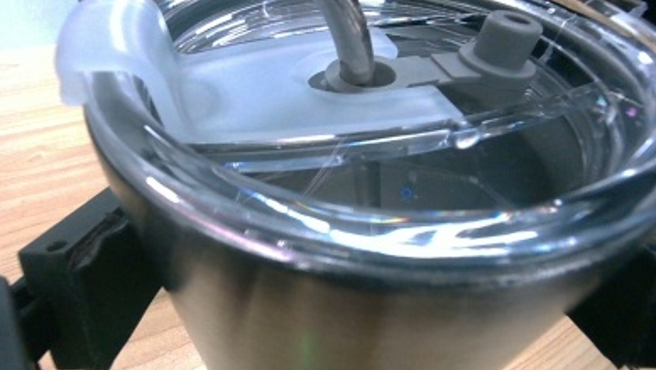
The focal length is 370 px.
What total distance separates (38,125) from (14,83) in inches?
3.34

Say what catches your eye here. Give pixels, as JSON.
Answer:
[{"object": "bent metal straw", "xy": [345, 29]}, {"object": "tumbler", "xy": [371, 266]}, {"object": "clear lid", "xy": [404, 156]}]

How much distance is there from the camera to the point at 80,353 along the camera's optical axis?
0.208 feet

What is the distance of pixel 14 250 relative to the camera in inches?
8.24

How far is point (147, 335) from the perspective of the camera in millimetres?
181

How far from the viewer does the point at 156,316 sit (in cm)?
18.7

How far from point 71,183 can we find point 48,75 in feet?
0.552

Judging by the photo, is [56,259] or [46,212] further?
[46,212]

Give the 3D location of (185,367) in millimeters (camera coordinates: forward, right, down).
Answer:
(172, -68, 87)

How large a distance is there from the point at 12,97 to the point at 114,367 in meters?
0.285

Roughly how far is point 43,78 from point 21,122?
7.4 centimetres

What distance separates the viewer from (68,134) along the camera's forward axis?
28.6 cm

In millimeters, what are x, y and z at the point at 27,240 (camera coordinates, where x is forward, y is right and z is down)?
(215, -181, 34)

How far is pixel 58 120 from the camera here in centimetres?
29.7

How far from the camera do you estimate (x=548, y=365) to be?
0.604 ft

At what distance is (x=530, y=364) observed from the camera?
18.4 cm
